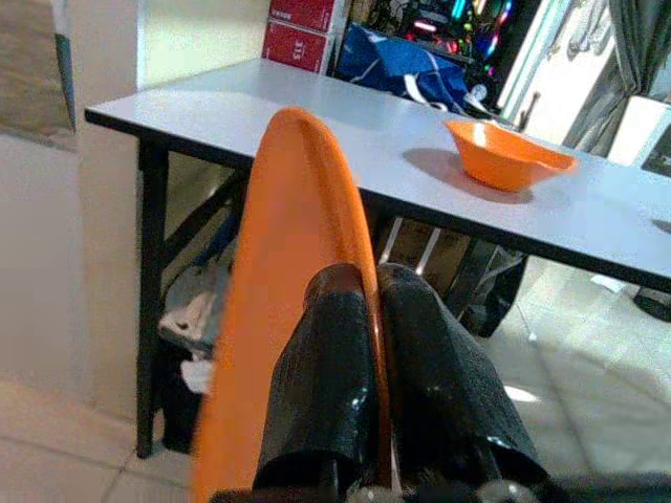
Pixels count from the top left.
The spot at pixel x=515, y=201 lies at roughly 58 cm from the camera.
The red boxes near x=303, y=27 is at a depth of 106 cm.
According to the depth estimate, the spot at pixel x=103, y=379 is 89 cm from the camera.
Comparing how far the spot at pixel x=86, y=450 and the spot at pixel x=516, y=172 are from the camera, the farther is the spot at pixel x=86, y=450.
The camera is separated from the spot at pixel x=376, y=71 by 114 cm.
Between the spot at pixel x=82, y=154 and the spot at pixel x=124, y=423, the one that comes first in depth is the spot at pixel x=82, y=154.
